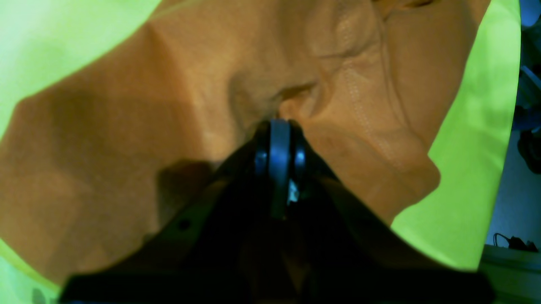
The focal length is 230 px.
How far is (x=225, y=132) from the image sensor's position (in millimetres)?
115

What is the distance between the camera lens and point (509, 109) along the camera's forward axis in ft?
0.571

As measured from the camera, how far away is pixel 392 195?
0.430ft

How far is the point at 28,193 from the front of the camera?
0.084 meters

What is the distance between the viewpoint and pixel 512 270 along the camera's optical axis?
7.96 inches

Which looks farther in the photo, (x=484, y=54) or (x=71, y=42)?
(x=484, y=54)

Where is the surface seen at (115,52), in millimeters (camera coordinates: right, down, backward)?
(-68, -44, -97)

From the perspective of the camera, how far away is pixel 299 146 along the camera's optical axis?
0.321 feet

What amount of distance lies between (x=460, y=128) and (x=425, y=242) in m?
0.086

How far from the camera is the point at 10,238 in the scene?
0.081 meters

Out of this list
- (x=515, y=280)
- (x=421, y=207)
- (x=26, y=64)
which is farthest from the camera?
(x=515, y=280)

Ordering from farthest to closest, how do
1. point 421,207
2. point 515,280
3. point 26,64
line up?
point 515,280
point 421,207
point 26,64

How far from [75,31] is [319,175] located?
0.118m

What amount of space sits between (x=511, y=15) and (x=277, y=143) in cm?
24.3

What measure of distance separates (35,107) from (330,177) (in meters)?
0.116

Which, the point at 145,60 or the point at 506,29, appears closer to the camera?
the point at 145,60

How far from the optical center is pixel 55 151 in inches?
3.49

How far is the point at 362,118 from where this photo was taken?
0.139 m

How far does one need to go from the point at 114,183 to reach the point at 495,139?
242 mm

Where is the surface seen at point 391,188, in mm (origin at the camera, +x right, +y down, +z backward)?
(67, 20, -132)

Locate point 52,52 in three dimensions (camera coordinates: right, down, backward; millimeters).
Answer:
(-92, -42, -92)

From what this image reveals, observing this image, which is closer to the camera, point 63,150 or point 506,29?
point 63,150
